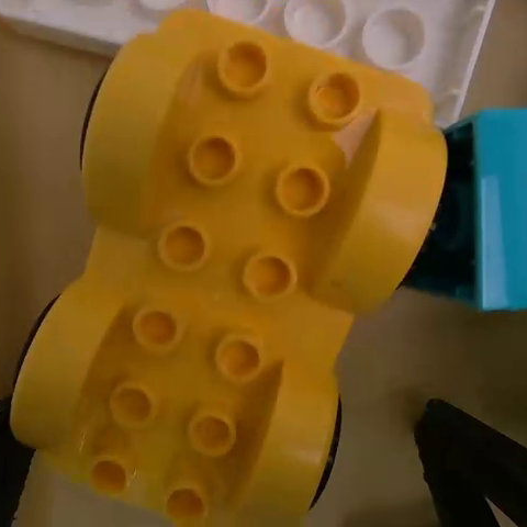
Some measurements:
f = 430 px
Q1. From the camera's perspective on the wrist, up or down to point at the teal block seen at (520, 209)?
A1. Looks like up.

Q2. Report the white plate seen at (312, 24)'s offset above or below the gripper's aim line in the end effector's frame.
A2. The gripper should go 79 millimetres up.

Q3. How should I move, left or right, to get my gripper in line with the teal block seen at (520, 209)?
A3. The teal block seen at (520, 209)? right.

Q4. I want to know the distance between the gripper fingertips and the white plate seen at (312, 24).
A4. Close to 86 millimetres.

